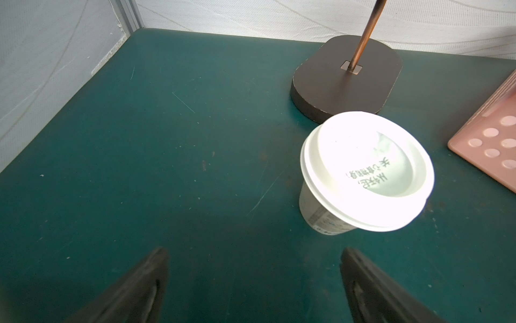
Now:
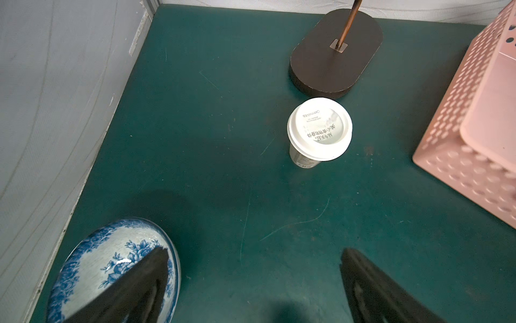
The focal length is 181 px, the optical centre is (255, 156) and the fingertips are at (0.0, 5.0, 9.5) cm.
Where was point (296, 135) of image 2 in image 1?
[321, 173]
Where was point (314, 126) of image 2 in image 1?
[352, 158]
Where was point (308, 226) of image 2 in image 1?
out of view
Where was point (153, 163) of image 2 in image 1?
[62, 223]
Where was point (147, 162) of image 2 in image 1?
[50, 222]
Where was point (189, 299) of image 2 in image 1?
out of view
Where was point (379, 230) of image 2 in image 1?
out of view
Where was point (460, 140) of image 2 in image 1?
out of view
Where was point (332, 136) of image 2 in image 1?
[388, 180]
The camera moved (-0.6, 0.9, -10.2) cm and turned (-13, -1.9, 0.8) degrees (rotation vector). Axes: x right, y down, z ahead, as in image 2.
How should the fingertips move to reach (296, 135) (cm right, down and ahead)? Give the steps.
Match in image 1: (321, 173)
Lens distortion: small
With the camera's turn undone = (321, 173) rotated by (13, 1.9, -0.8) degrees = (328, 131)
Disparity in x = 328 − 296 = 32 px
Pixels from centre = 328 − 255 = 73 px
Depth = (focal length × move right − pixels from centre × move ahead) / disparity = (181 × (-0.6) − 73 × (-10.2)) / 32 = (-108.6 − (-744.6)) / 32 = 636 / 32 = 19.9 cm
Right of the camera ≈ 4.6 cm
Down from the camera ≈ -2.1 cm
From the fingertips = (right, down, depth) − fingertips = (4.6, -2.1, 19.9) − (0.0, 5.0, 9.5) = (4.6, -7.1, 10.4) cm
Would closing now pinch that exact spot? no
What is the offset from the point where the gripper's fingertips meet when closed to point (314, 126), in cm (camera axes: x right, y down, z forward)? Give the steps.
Match in image 1: (352, 158)
Lens distortion: small
With the camera's turn undone = (352, 158) rotated by (13, 1.9, -0.8) degrees = (362, 114)
Disparity in x = 362 − 314 = 48 px
Pixels from centre = 362 − 255 = 107 px
Depth = (focal length × move right − pixels from centre × move ahead) / disparity = (181 × (-0.6) − 107 × (-10.2)) / 48 = (-108.6 − (-1091.4)) / 48 = 982.8 / 48 = 20.5 cm
Right of the camera ≈ 6.7 cm
Down from the camera ≈ -3.2 cm
From the fingertips = (right, down, depth) − fingertips = (6.7, -3.2, 20.5) − (0.0, 5.0, 9.5) = (6.7, -8.2, 11.0) cm
Would closing now pinch that exact spot? no
